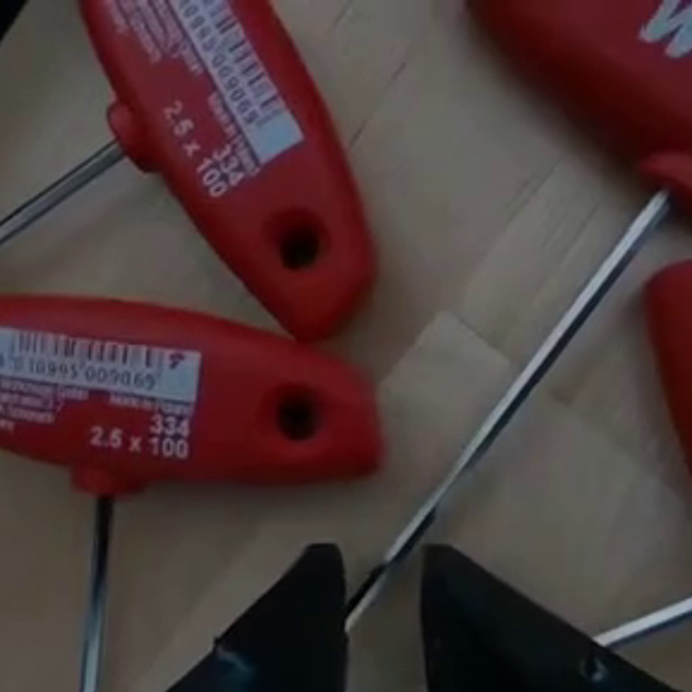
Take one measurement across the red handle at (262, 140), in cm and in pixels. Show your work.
Actual size ~ 2.3 cm
Opposite edges: (171, 186), (325, 109)
Size in pixels = sqrt((325 - 171)**2 + (186 - 109)**2) = 172 px
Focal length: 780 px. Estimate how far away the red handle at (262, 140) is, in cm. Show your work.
Depth = focal length * actual size / size in pixels = 780 * 2.3 / 172 = 10.4 cm
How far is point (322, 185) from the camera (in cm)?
10.2
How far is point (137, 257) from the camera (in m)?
0.122
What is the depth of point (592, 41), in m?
0.091
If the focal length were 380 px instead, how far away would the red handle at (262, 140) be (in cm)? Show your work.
Depth = focal length * actual size / size in pixels = 380 * 2.3 / 172 = 5.1 cm
